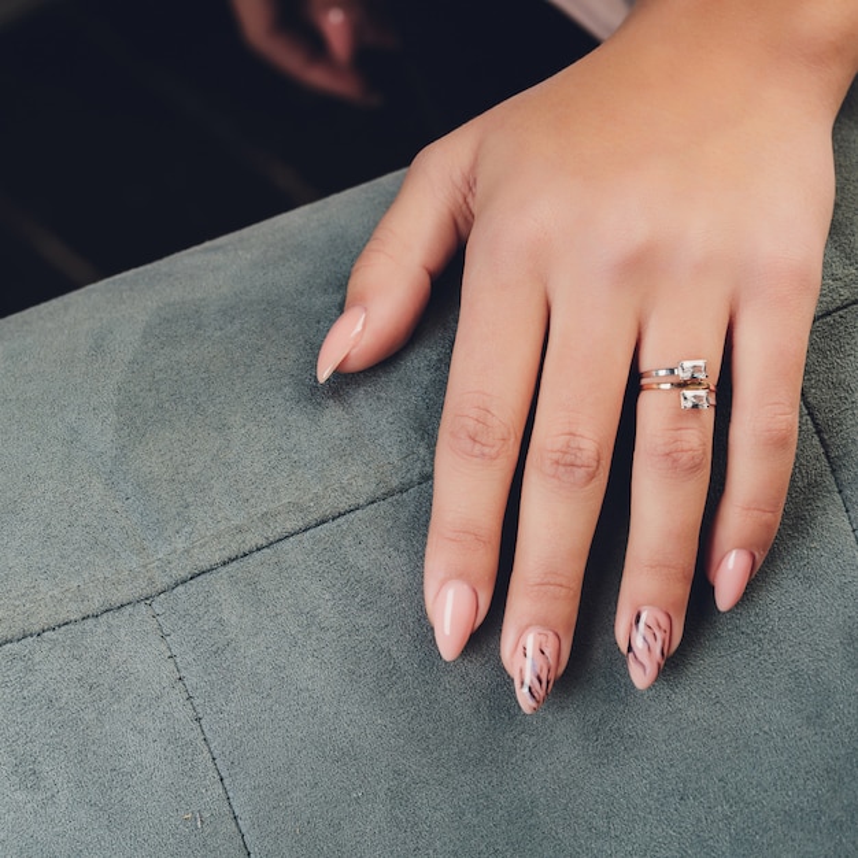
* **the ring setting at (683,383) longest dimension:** 18 mm
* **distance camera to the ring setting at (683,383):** 335 mm
